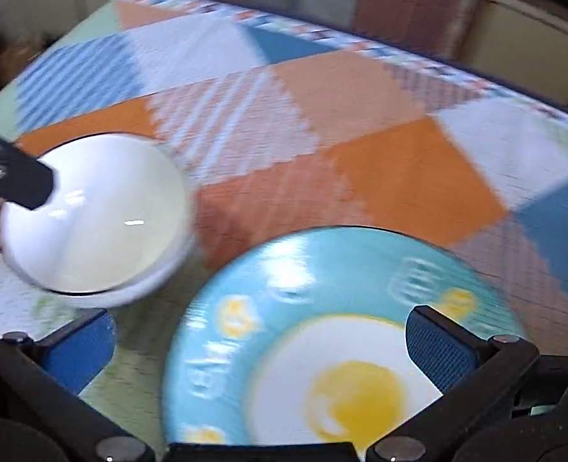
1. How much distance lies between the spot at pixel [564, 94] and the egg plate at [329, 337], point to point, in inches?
It comes to 47.8 in.
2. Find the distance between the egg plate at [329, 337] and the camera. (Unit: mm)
It's 271 mm away.
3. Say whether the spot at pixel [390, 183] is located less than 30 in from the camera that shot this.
Yes.
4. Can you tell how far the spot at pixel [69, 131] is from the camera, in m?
It's 0.382 m away.
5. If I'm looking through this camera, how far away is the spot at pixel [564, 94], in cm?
The spot at pixel [564, 94] sits about 111.5 cm away.
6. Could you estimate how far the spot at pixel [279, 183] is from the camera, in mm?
369 mm, roughly.
